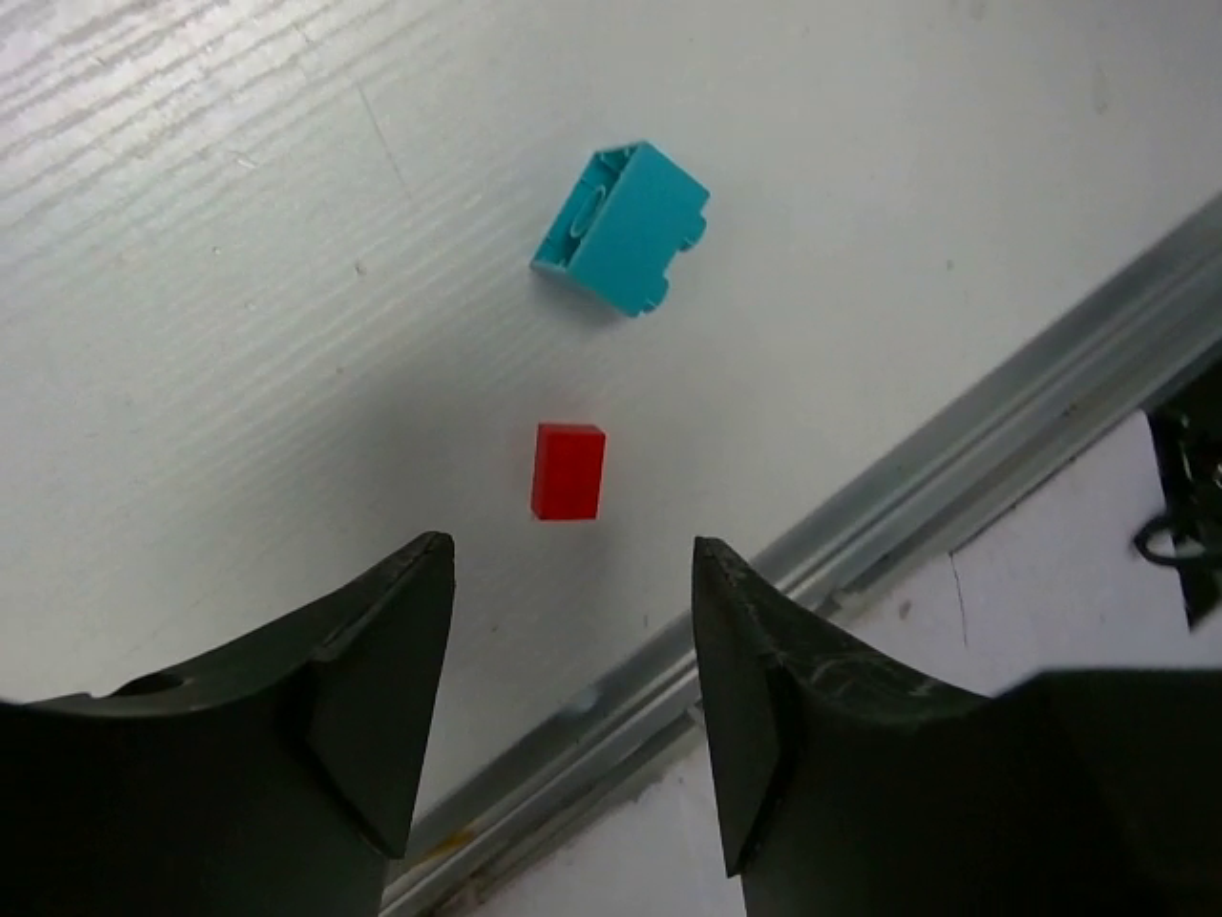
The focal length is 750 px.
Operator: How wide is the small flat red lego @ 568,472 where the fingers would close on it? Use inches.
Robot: 0.7 in
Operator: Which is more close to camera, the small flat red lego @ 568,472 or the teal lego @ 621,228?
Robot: The teal lego
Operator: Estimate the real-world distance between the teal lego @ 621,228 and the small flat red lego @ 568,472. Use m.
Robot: 0.066 m
